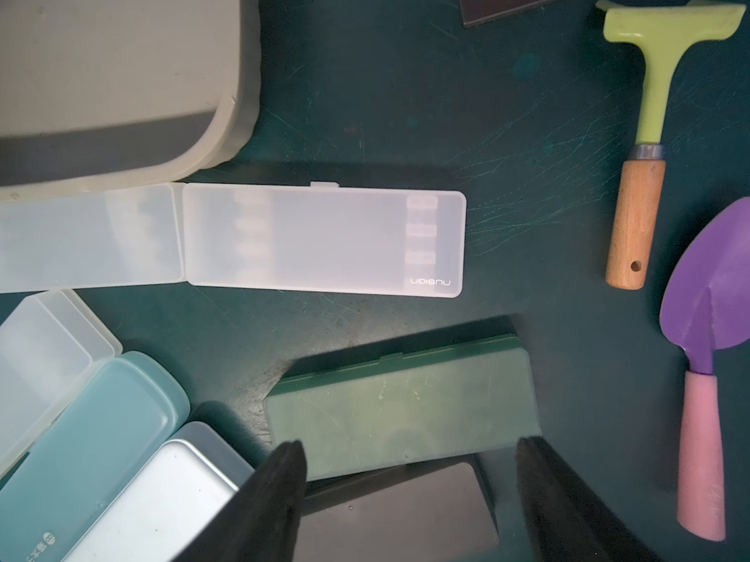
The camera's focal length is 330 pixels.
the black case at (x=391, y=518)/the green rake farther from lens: the black case
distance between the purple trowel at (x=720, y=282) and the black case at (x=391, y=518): 0.289 m
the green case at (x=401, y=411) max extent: 0.193 m
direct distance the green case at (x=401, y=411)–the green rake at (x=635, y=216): 0.200 m
